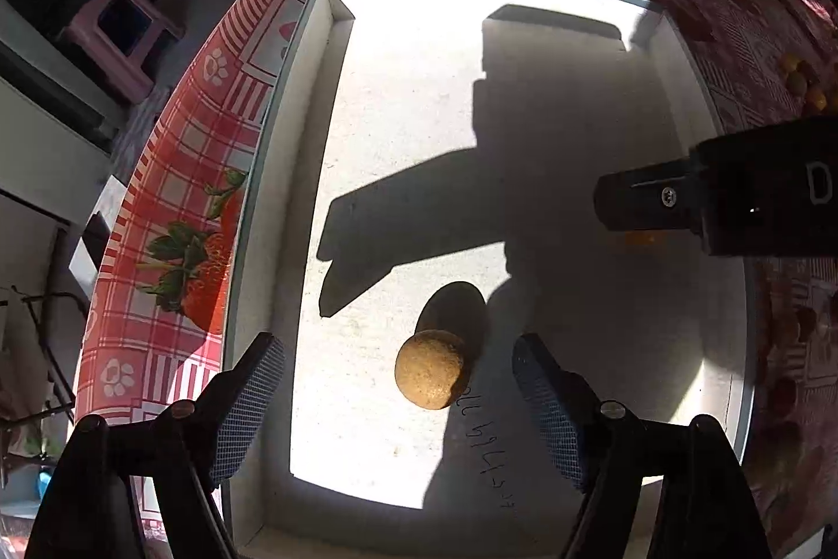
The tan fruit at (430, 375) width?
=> 1.0 in.
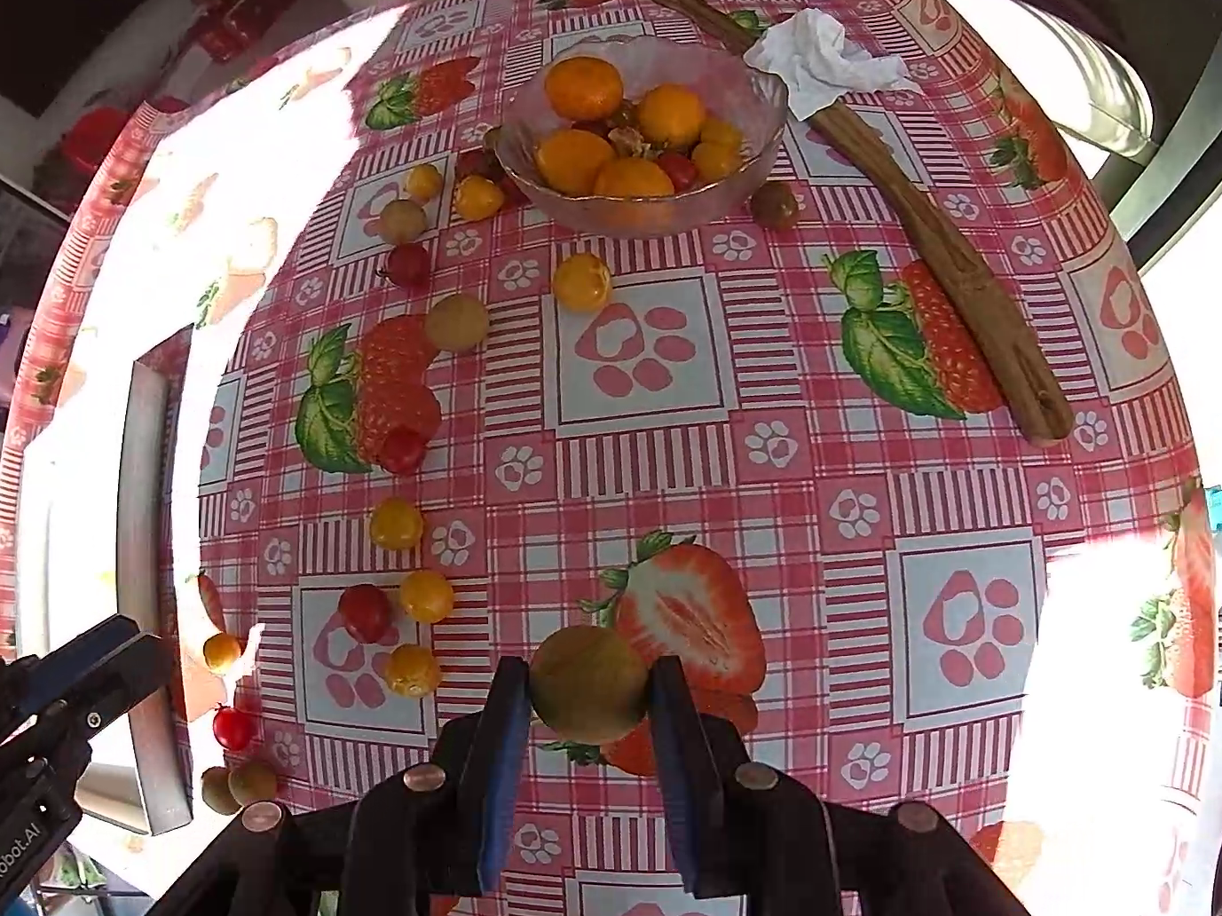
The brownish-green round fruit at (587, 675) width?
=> 0.9 in.
